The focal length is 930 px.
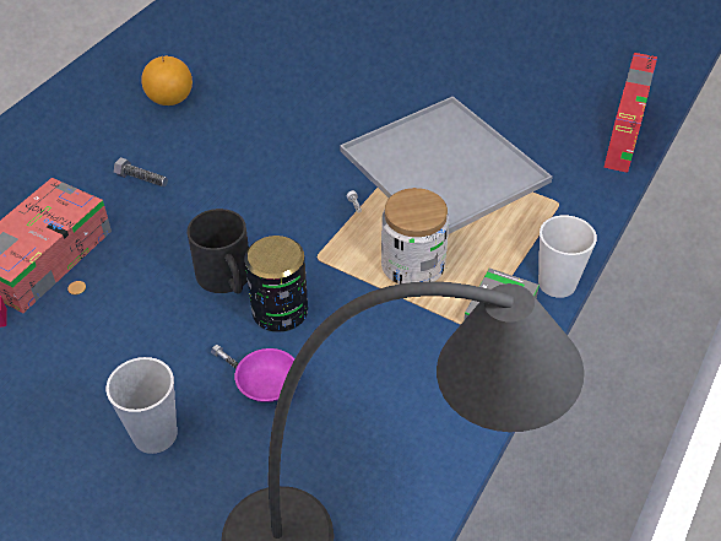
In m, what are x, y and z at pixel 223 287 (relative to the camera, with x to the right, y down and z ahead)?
(-0.183, 0.023, 1.248)

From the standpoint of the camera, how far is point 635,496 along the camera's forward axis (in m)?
1.877

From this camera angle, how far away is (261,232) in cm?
133.5

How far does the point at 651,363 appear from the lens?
2.103 meters

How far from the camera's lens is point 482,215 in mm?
1349

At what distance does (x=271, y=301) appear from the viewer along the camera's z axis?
45.69 inches

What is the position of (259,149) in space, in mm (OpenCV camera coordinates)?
(-159, -190, 1462)

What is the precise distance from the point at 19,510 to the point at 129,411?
0.582 ft

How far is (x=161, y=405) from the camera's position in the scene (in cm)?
101.7

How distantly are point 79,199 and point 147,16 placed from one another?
568mm

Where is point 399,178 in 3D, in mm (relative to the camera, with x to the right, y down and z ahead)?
(58, -139, 1406)

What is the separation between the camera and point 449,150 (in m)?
1.450

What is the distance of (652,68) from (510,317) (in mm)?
859

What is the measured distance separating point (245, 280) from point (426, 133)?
40.9cm

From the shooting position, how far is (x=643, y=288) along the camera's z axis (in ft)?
7.402

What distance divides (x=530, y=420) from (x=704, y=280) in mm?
1670

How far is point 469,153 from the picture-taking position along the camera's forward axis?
1.444 metres
